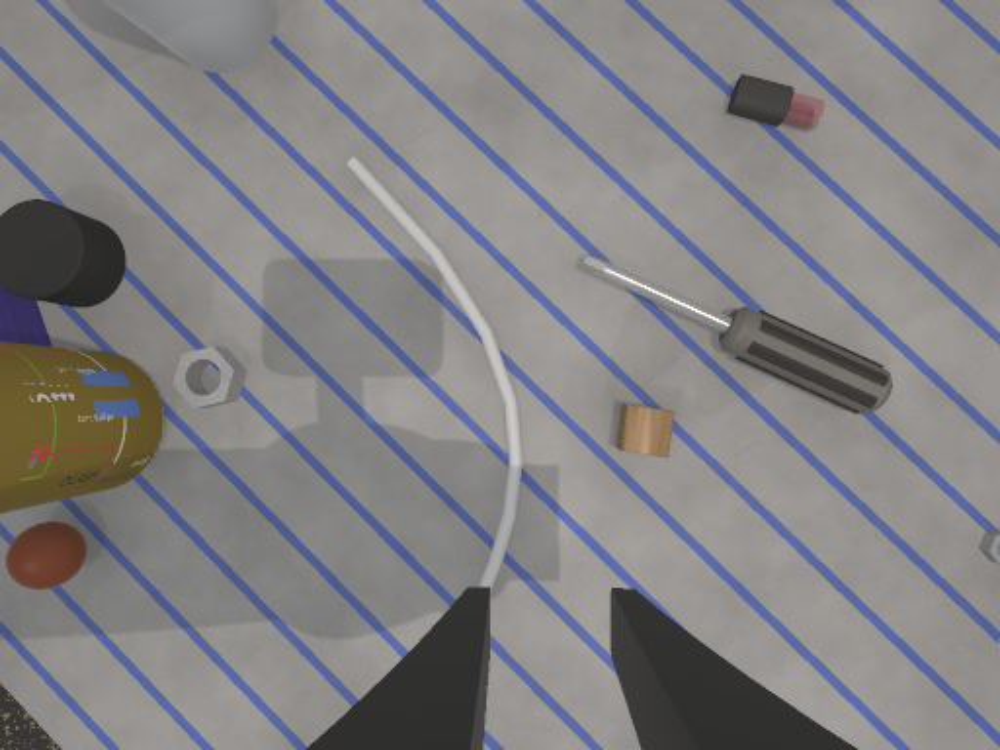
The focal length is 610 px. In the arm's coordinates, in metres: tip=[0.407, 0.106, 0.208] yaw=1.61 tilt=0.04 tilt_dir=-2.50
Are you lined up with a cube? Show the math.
Cube: at (645, 430)
Spot straight below the gripper: (540, 519)
Error right in the picture ≈ 0.045 m
Error up in the picture ≈ 0.042 m
Picture right, in the arm's axes = (cos(yaw), sin(yaw)) = (cos(1.61), sin(1.61)) = (-0.039, 0.999)
Picture up, in the arm's axes = (-sin(yaw), cos(yaw)) = (-0.999, -0.039)
Move = error right · picture right + error up · picture up = 0.045 · (-0.039, 0.999) + 0.042 · (-0.999, -0.039) = (-0.044, 0.043) m
New position = tip + move = (0.407, 0.106) + (-0.044, 0.043) = (0.363, 0.149) m
Distance to move = √((-0.044)² + 0.043²) = 0.062 m
Lined up (within 0.02 m)? 0.062 ≥ 0.02, so no
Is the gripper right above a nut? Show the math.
Nut: at (194, 372)
Spot straight below the gripper: (540, 519)
Error right in the picture ≈ -0.162 m
Error up in the picture ≈ 0.068 m
Picture right, in the arm's axes = (cos(yaw), sin(yaw)) = (cos(1.61), sin(1.61)) = (-0.039, 0.999)
Picture up, in the arm's axes = (-sin(yaw), cos(yaw)) = (-0.999, -0.039)
Move = error right · picture right + error up · picture up = -0.162 · (-0.039, 0.999) + 0.068 · (-0.999, -0.039) = (-0.062, -0.164) m
New position = tip + move = (0.407, 0.106) + (-0.062, -0.164) = (0.345, -0.058) m
Distance to move = √((-0.062)² + (-0.164)²) = 0.175 m
Lined up (within 0.02 m)? 0.175 ≥ 0.02, so no
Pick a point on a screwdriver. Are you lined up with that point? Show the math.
Screwdriver: at (774, 346)
Spot straight below the gripper: (540, 519)
Error right in the picture ≈ 0.099 m
Error up in the picture ≈ 0.078 m
Picture right, in the arm's axes = (cos(yaw), sin(yaw)) = (cos(1.61), sin(1.61)) = (-0.039, 0.999)
Picture up, in the arm's axes = (-sin(yaw), cos(yaw)) = (-0.999, -0.039)
Move = error right · picture right + error up · picture up = 0.099 · (-0.039, 0.999) + 0.078 · (-0.999, -0.039) = (-0.082, 0.096) m
New position = tip + move = (0.407, 0.106) + (-0.082, 0.096) = (0.325, 0.202) m
Distance to move = √((-0.082)² + 0.096²) = 0.126 m
Lined up (within 0.02 m)? 0.126 ≥ 0.02, so no
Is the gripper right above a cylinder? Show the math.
Cylinder: at (59, 254)
Spot straight below the gripper: (540, 519)
Error right in the picture ≈ -0.211 m
Error up in the picture ≈ 0.118 m
Picture right, in the arm's axes = (cos(yaw), sin(yaw)) = (cos(1.61), sin(1.61)) = (-0.039, 0.999)
Picture up, in the arm's axes = (-sin(yaw), cos(yaw)) = (-0.999, -0.039)
Move = error right · picture right + error up · picture up = -0.211 · (-0.039, 0.999) + 0.118 · (-0.999, -0.039) = (-0.110, -0.215) m
New position = tip + move = (0.407, 0.106) + (-0.110, -0.215) = (0.297, -0.109) m
Distance to move = √((-0.110)² + (-0.215)²) = 0.242 m
Lined up (within 0.02 m)? 0.242 ≥ 0.02, so no
